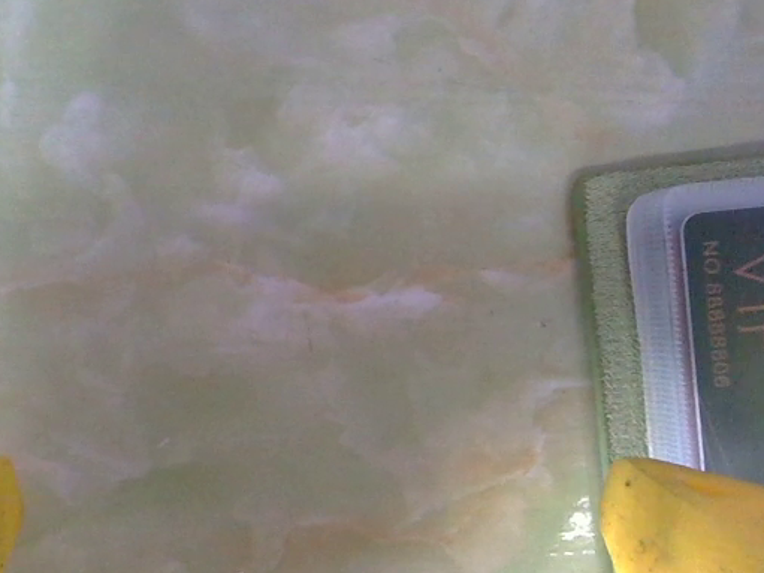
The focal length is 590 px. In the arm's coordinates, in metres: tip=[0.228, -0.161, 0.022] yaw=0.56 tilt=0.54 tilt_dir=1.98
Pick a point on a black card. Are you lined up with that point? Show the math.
Black card: at (731, 246)
Where the gripper would land: (303, 433)
Gap right in the image ≈ 0.073 m
Gap up in the image ≈ 0.033 m
Image right, in the arm's axes = (cos(yaw), sin(yaw)) = (cos(0.56), sin(0.56)) = (0.847, 0.531)
Image up, in the arm's axes = (-sin(yaw), cos(yaw)) = (-0.531, 0.847)
Move = gap right · image right + gap up · image up = 0.073 · (0.847, 0.531) + 0.033 · (-0.531, 0.847) = (0.044, 0.067) m
New position = tip + move = (0.228, -0.161) + (0.044, 0.067) = (0.272, -0.094) m
Length of the move = √(0.044² + 0.067²) = 0.080 m
Lined up (within 0.02 m)? 0.080 ≥ 0.02, so no
